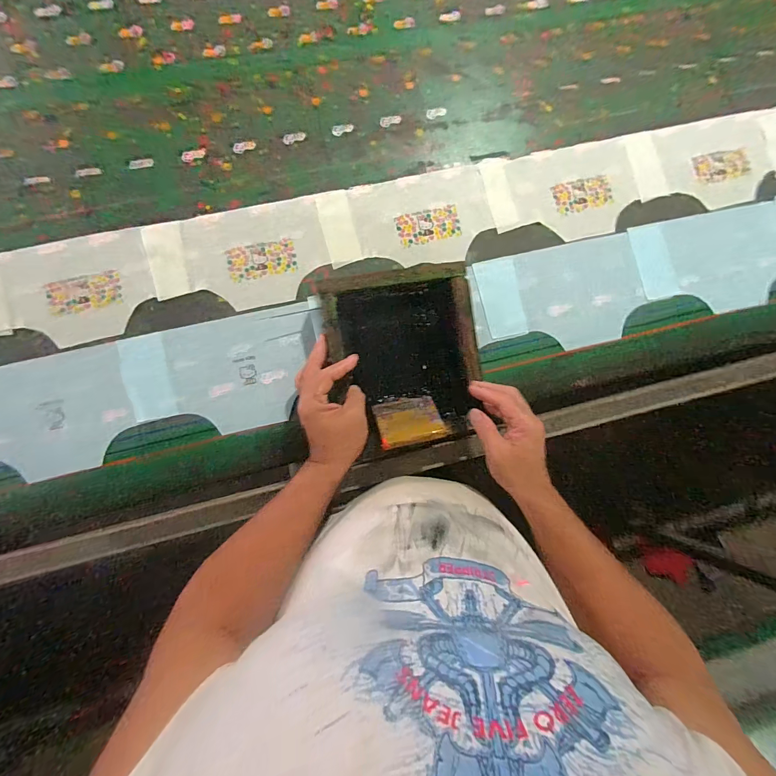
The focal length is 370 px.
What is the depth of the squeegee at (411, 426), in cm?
50.7
